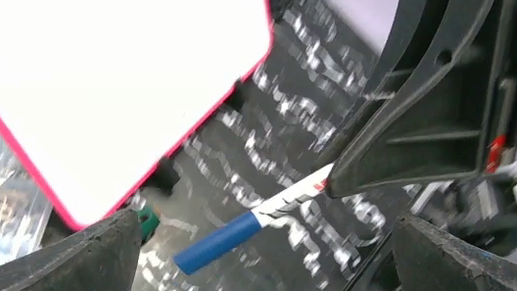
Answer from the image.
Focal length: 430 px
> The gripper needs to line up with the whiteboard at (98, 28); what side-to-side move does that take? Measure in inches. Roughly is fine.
5 inches to the left, more or less.
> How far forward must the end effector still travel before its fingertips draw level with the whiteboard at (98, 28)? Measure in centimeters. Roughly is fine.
21 centimeters.
